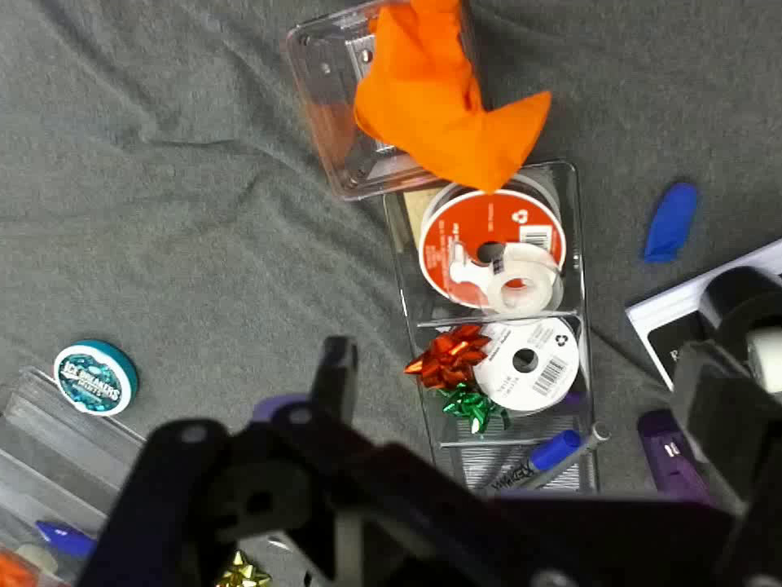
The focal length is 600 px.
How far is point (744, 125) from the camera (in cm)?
40.0
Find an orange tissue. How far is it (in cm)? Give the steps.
Position in the image: (469, 143)
Edges: (375, 44), (535, 141)
Apparent span = √((535 - 375)² + (141 - 44)²) = 187 px
Physical span ≈ 11.5 cm
Distance = focal length · physical span / apparent span = 600 · 11.5 / 187 = 36.9 cm
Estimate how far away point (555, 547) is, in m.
0.075
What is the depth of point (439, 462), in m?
0.563
